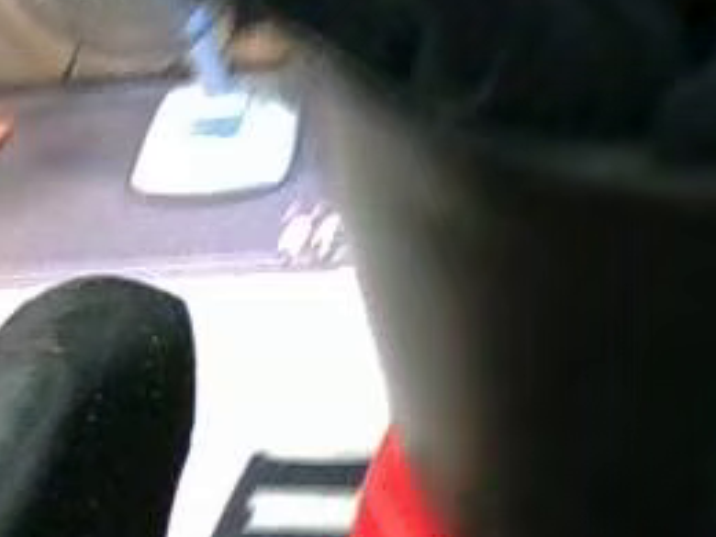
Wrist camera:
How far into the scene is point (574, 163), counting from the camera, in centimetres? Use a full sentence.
Point (574, 163) sits 23.6 cm from the camera.

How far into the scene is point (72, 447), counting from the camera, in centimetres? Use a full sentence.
Point (72, 447) sits 7.2 cm from the camera.

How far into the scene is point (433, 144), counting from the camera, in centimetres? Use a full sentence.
Point (433, 144) sits 25.4 cm from the camera.

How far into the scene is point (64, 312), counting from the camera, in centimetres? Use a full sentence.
Point (64, 312) sits 8.4 cm from the camera.

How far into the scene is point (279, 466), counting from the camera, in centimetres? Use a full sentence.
Point (279, 466) sits 117.2 cm from the camera.

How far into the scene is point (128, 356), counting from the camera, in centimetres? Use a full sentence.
Point (128, 356) sits 8.3 cm from the camera.

